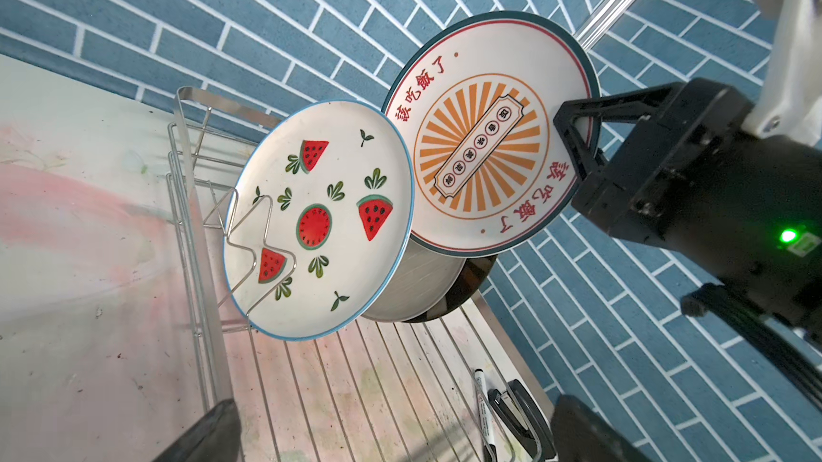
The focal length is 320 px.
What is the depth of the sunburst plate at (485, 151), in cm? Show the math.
Actual size ≈ 17.5 cm
Edges: (473, 17), (523, 240)
Apparent size = √((523 − 473)² + (240 − 17)²) = 229 px
Distance = focal length × actual size / apparent size = 320 × 17.5 / 229 = 24.5 cm
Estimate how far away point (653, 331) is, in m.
0.55
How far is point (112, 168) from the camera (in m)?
0.32
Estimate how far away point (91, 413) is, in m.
0.20
